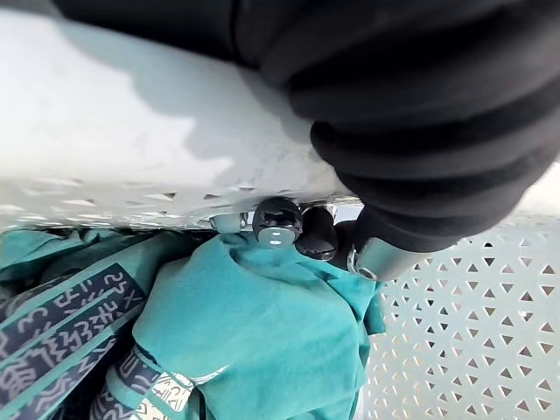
Find the distance between the spot at pixel <255, 78> and the spot at pixel <250, 364>. (Unit: cm) Digits only. 12.2
Is the spot at pixel <333, 242> farther from the camera than the spot at pixel <231, 367>? no
I'd like the distance from the camera to the spot at pixel <34, 165>. (Unit: cm) Digits only. 6.5
What's the distance from my viewpoint to the spot at pixel <165, 186>, in cm? Digits only. 7.6
what depth is the spot at pixel <255, 78> at
(Unit: cm) Digits only. 6.4
